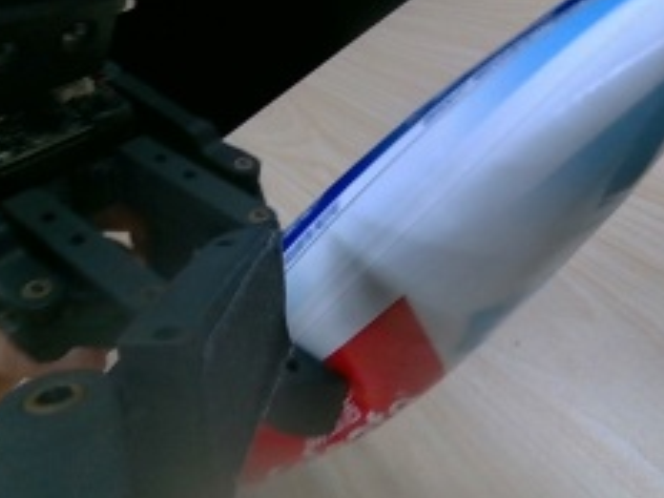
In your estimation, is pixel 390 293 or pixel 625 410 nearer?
pixel 390 293

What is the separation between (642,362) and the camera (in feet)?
0.654

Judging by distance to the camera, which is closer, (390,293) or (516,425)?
(390,293)

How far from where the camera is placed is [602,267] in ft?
0.773

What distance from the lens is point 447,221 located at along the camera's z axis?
116mm

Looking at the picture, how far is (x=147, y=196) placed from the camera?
182 millimetres

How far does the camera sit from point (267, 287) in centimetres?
9.1

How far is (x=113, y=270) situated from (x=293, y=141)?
0.346 metres

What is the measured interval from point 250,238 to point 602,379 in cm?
15.9

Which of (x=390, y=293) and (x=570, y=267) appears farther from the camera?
(x=570, y=267)

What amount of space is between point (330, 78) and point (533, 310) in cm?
34.6

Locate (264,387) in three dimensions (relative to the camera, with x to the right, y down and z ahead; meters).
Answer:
(-0.009, 0.020, 0.092)

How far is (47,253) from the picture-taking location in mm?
150

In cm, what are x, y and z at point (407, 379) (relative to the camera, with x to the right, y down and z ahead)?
(1.8, 2.9, 14.1)

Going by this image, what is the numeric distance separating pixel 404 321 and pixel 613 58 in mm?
66

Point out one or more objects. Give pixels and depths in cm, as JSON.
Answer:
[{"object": "tube", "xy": [508, 198], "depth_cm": 11.0}]

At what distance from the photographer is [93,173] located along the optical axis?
17.9 cm

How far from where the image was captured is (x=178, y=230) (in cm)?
18.2
